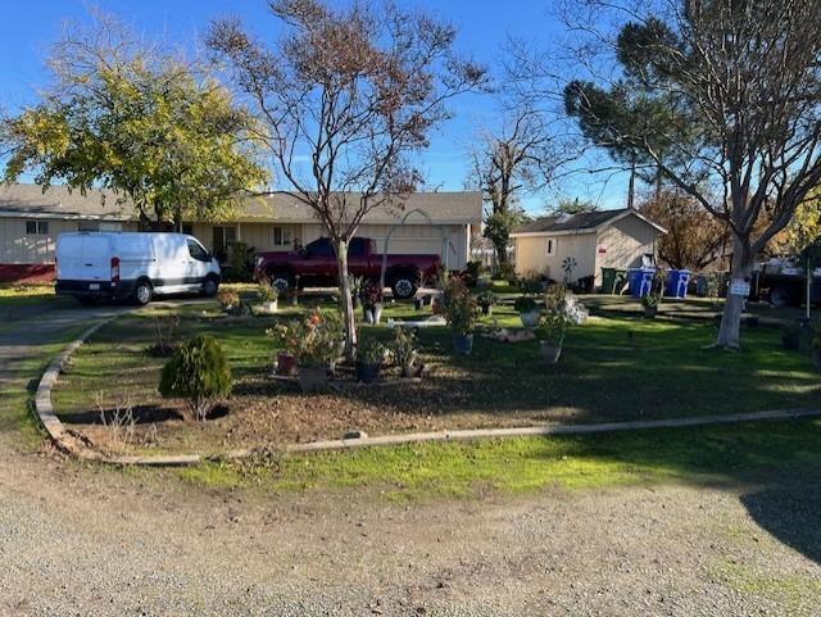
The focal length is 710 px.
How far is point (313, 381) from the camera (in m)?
8.211
